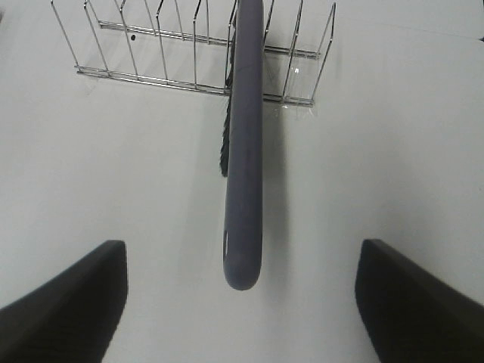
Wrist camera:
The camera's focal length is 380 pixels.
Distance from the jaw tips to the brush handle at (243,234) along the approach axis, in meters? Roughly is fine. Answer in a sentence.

To be level with the brush handle at (243,234), the gripper must still advance 0.12 meters.

